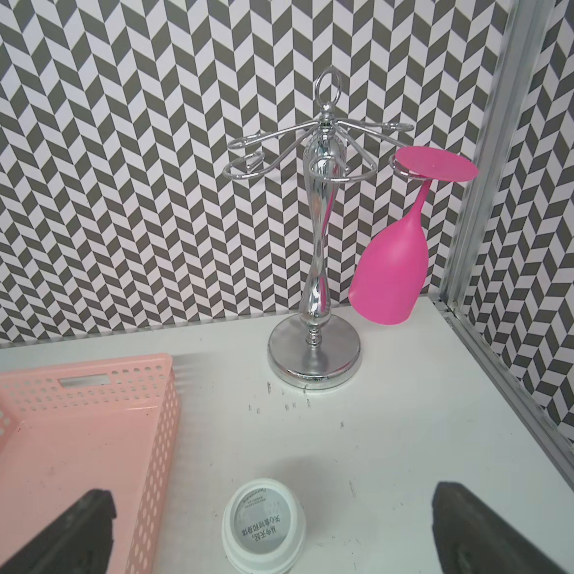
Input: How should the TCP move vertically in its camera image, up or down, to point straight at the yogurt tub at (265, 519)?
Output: down
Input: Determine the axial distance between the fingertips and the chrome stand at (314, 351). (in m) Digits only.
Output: 0.362
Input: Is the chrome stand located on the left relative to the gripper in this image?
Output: no
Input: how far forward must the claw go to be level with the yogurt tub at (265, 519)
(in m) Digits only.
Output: 0.126
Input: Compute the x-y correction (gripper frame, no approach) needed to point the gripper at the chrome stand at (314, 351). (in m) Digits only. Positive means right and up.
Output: [0.092, -0.191]
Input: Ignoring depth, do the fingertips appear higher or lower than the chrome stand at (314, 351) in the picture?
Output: lower
